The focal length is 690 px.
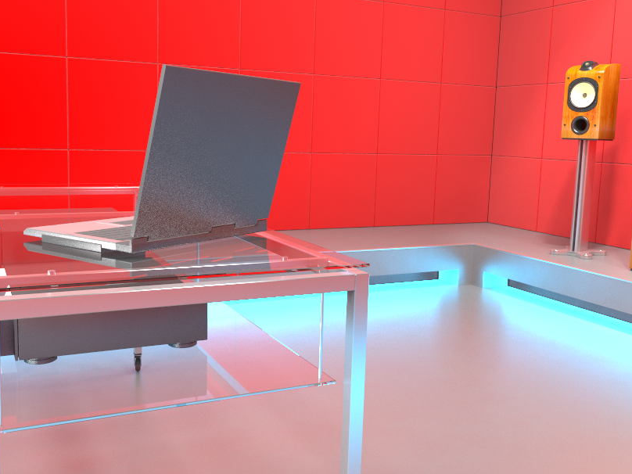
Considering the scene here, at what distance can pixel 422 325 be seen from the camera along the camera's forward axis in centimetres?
327

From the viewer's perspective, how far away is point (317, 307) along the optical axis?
355cm

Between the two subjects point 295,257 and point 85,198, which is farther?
point 85,198

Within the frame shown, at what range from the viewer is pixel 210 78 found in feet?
3.45

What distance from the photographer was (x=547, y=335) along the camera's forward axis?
3.19m

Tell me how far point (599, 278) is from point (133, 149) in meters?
2.59

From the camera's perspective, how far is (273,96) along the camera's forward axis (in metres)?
1.20

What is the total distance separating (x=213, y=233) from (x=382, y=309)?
2.44 meters

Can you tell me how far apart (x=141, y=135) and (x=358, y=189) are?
4.91ft

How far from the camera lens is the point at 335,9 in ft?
14.5

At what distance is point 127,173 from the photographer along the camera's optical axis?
13.0 ft

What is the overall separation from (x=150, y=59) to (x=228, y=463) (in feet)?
8.92

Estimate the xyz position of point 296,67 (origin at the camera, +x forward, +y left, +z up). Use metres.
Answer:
(4.35, 0.13, 1.07)

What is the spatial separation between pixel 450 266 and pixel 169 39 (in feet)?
6.90

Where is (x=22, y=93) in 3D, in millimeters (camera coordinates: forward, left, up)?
(3658, 1565, 765)

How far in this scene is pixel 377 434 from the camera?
6.82 feet

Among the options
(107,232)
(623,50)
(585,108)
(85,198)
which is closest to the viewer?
(107,232)

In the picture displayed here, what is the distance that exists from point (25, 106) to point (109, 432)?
7.49ft

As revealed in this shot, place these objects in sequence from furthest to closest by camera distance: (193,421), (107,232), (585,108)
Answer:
(585,108), (193,421), (107,232)

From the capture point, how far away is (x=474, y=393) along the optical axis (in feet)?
8.01

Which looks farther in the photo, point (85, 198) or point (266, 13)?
point (266, 13)

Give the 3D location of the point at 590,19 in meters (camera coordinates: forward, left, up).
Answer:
(4.30, -1.70, 1.35)

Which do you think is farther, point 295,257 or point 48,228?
point 48,228
